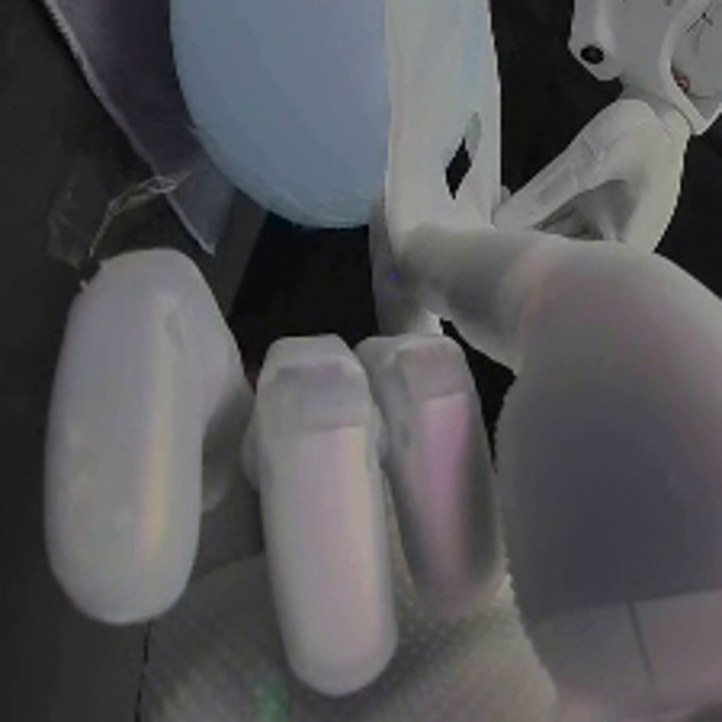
Input: distance the surface at (155, 104) and the surface at (126, 184)
Output: 39 millimetres
Input: distance the surface at (566, 91) and the surface at (717, 162)
Output: 481 millimetres
Input: distance the surface at (152, 68) and the surface at (713, 162)
Output: 1252 millimetres
Input: Give me the range from the camera to the surface at (566, 91).
Output: 856 millimetres
Input: How far does the surface at (152, 68) lie from the point of view of this shot?
Output: 211 millimetres
Input: Is the camera closer to the surface at (713, 162) than to the surface at (155, 104)?
Output: No
Input: How much distance separates the camera from the surface at (126, 184)?
Output: 231 millimetres
